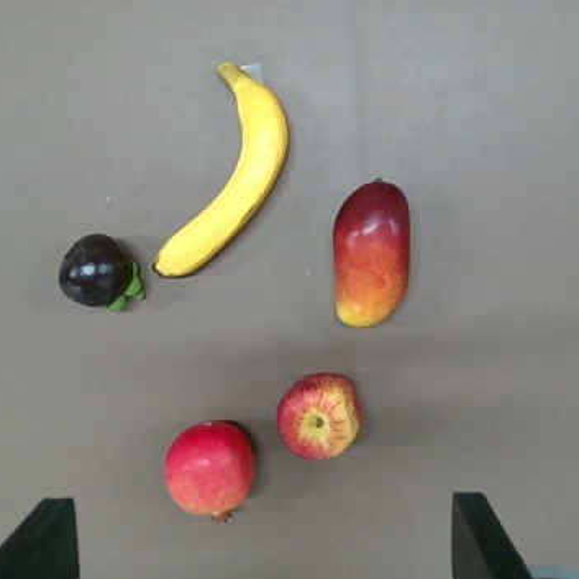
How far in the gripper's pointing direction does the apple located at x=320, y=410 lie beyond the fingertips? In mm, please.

Something like 346 mm.

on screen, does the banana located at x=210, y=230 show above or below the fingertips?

In the image, the banana located at x=210, y=230 is above the fingertips.

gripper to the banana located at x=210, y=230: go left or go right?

Should be left.

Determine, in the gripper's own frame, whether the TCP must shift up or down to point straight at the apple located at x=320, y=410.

Move down.

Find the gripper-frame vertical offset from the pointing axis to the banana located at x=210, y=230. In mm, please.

Go 62 mm up.

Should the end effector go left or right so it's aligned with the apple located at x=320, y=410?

Right, no doubt.

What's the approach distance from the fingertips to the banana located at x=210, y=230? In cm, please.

About 37.6 cm along the axis.

